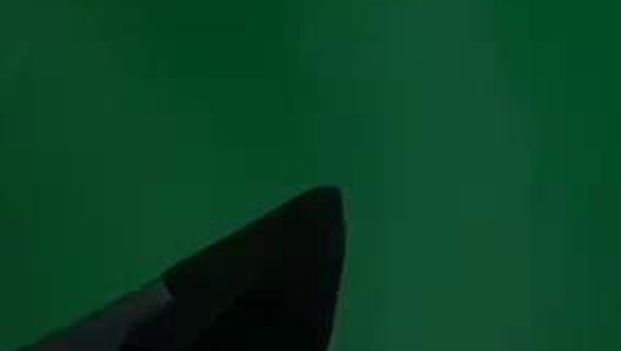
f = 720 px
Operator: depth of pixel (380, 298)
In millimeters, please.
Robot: 309 millimeters.
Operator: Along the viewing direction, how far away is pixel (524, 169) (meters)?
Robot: The camera is 0.316 meters from pixel (524, 169).
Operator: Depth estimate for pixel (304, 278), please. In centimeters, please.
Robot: Looks like 9.2 centimeters.
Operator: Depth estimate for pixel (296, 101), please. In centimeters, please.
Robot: Somewhere near 36.8 centimeters.
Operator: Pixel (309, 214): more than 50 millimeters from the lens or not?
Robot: yes
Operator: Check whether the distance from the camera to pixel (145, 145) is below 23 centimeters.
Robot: no
